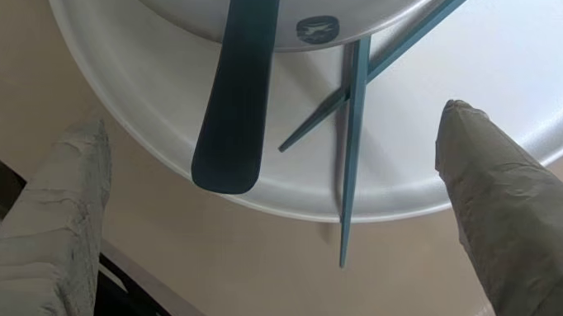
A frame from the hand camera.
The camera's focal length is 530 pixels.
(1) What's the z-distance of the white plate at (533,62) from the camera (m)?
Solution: 0.223 m
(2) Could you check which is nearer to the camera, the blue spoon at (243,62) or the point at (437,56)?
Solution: the blue spoon at (243,62)
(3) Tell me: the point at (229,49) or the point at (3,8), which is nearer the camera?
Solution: the point at (229,49)
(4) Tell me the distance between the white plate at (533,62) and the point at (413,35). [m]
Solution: 0.055 m
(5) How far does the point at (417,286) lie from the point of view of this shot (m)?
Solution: 0.304 m
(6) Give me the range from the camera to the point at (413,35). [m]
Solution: 0.207 m
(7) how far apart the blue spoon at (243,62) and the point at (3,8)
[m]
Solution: 0.121 m
